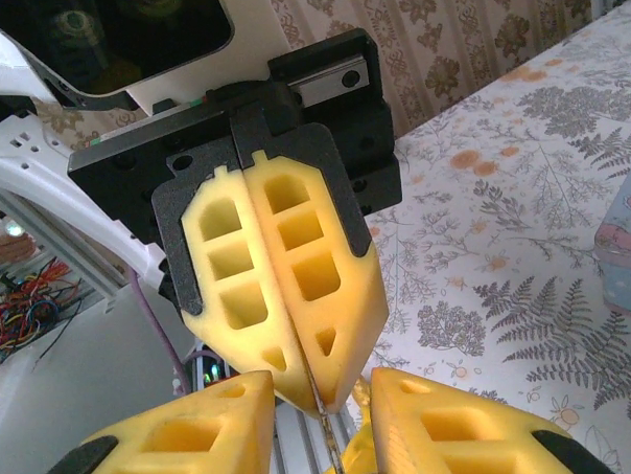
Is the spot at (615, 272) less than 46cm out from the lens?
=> Yes
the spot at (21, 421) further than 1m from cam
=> No
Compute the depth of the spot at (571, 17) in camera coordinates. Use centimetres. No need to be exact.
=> About 72cm
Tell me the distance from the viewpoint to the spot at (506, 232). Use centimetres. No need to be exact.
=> About 42cm
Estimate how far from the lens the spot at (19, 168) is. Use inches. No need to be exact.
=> About 14in
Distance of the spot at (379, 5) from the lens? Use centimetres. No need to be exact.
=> About 63cm
